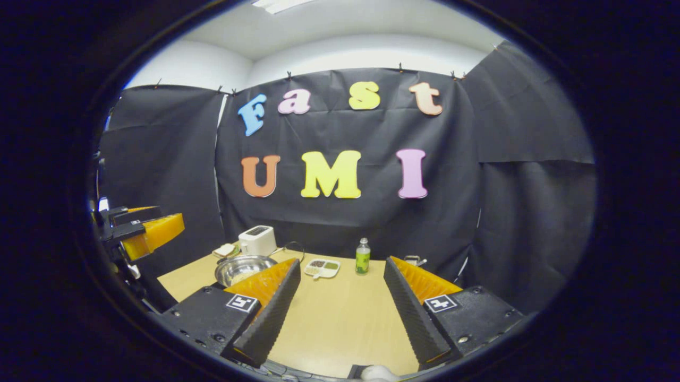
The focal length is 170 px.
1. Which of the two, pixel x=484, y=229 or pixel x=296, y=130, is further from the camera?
pixel x=296, y=130
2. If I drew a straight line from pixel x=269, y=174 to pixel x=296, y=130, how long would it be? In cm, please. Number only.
37
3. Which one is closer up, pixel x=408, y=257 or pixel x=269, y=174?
pixel x=408, y=257
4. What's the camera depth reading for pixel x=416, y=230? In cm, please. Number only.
90
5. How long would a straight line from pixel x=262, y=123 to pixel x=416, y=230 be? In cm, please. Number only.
129
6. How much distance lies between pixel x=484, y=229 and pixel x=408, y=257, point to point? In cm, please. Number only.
51
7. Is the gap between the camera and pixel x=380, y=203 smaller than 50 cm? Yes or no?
No.
